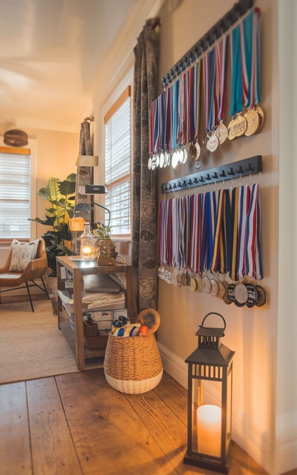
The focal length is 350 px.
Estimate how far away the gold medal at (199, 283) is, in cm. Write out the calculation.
Edges: (198, 275), (199, 292)
Real size ≈ 9.5 cm
Apparent size = √((199 - 198)² + (292 - 275)²) = 17 px
Depth = focal length · real size / apparent size = 350 · 9.5 / 17 = 195.6 cm
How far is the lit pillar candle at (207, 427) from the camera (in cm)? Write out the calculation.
Edges: (208, 404), (208, 455)
Real size ≈ 20.6 cm
Apparent size = 455 - 404 = 51 px
Depth = focal length · real size / apparent size = 350 · 20.6 / 51 = 141.4 cm
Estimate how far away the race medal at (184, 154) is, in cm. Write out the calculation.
Edges: (185, 147), (183, 164)
Real size ≈ 9.7 cm
Apparent size = √((185 - 183)² + (164 - 147)²) = 17 px
Depth = focal length · real size / apparent size = 350 · 9.7 / 17 = 199.7 cm
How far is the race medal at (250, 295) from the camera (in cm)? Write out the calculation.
Edges: (250, 282), (252, 307)
Real size ≈ 10.6 cm
Apparent size = √((252 - 250)² + (307 - 282)²) = 25 px
Depth = focal length · real size / apparent size = 350 · 10.6 / 25 = 148.4 cm
